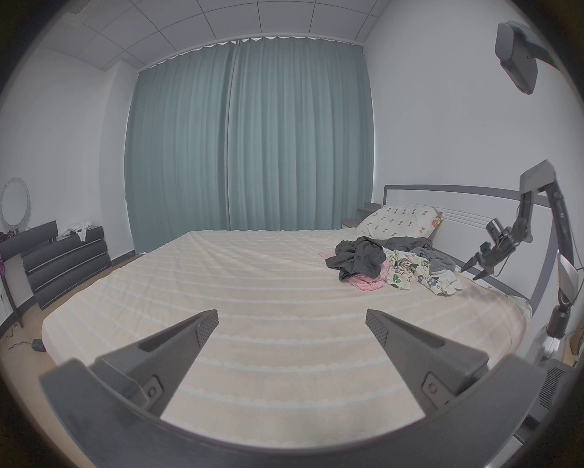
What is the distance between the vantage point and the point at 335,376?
0.799 ft

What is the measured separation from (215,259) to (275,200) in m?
1.041

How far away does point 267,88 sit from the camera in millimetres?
1368

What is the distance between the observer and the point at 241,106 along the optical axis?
140.1 centimetres

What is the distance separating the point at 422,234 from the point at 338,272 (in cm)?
63.6

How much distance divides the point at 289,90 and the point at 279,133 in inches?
21.49

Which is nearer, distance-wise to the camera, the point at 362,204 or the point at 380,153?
the point at 380,153

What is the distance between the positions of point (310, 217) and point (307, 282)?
1.214 meters

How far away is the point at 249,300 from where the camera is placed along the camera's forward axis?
49.1 centimetres

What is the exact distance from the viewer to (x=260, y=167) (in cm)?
158.5

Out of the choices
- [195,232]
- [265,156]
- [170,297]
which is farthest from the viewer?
[265,156]

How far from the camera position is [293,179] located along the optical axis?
5.364ft

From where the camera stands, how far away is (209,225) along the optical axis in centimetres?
171.3

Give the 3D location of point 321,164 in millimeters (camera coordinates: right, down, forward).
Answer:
(328, -748, 1617)

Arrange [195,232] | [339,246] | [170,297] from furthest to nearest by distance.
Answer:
[195,232] → [339,246] → [170,297]

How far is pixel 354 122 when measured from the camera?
1514 mm

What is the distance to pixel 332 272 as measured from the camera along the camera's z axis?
679 mm

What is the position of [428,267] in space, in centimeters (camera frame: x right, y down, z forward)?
(61.9, 15.1, 55.9)

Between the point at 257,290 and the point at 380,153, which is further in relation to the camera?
the point at 380,153

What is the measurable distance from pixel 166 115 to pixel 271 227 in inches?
78.43

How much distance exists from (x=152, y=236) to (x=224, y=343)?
2.272m

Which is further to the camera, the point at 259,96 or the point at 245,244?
the point at 259,96

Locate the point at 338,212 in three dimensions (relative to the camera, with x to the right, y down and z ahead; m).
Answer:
(0.562, -0.251, 1.812)
